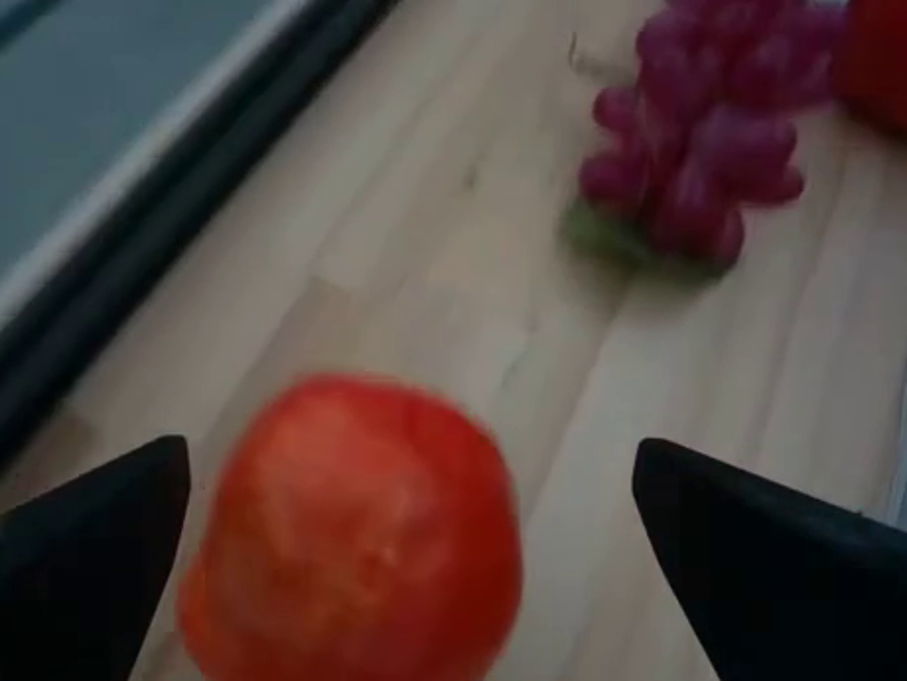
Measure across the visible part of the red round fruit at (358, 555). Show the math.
Physical span: about 6.3 cm
Endpoints: (214, 505), (516, 610)
Span in the image = sqrt((516 - 214)^2 + (610 - 505)^2) = 320 px
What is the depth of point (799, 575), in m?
0.073
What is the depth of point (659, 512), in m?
0.101
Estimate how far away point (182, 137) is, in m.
0.206
